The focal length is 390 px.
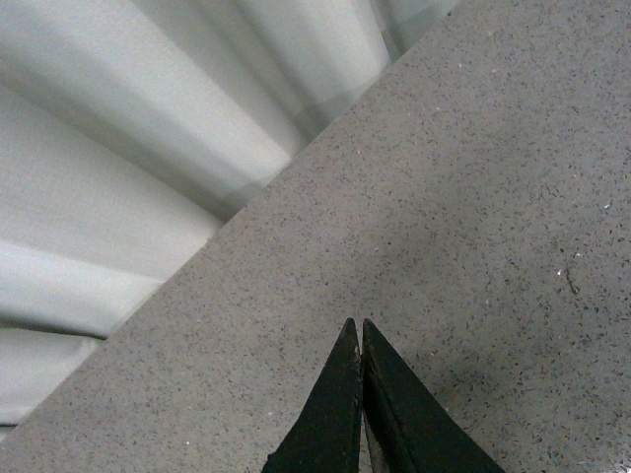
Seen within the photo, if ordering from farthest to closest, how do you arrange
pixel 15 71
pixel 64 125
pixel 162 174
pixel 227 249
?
pixel 227 249, pixel 162 174, pixel 64 125, pixel 15 71

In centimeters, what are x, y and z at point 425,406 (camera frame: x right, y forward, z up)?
(1.9, 6.9, -2.9)

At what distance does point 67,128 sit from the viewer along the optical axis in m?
0.26

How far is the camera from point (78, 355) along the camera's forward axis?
1.239 ft

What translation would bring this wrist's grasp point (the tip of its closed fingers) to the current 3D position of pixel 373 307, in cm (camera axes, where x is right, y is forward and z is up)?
(3.3, 18.3, -2.6)

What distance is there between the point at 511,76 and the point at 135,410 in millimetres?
413

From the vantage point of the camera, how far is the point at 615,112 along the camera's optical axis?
255 millimetres

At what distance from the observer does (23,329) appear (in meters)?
0.34

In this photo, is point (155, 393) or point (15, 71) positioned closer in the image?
point (15, 71)

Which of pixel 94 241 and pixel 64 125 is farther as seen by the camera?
pixel 94 241

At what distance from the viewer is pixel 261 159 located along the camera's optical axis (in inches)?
13.70

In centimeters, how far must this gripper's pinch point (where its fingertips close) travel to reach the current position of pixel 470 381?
18.0

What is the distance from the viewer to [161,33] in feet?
0.73

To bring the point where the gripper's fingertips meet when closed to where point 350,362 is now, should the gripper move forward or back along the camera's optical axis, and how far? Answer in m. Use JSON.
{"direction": "back", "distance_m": 0.020}

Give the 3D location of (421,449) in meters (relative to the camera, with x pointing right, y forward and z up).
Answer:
(0.016, 0.060, -0.032)

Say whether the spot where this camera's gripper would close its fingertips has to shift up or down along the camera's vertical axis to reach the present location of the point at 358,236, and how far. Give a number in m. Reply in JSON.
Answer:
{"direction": "up", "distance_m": 0.026}

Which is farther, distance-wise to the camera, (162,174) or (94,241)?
(162,174)

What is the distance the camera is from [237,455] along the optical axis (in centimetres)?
29.2

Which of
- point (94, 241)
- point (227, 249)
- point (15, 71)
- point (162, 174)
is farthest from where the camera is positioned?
point (227, 249)

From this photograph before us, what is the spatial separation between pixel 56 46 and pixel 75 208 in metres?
0.10

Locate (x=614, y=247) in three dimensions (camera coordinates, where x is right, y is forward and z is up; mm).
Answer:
(179, 233, -4)

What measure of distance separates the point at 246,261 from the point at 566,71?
0.928ft

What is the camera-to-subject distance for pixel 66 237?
0.27 m

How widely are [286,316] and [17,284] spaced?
0.21m

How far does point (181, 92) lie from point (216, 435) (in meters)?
0.26

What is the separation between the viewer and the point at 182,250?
0.36 m

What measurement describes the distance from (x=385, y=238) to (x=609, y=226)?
0.14 meters
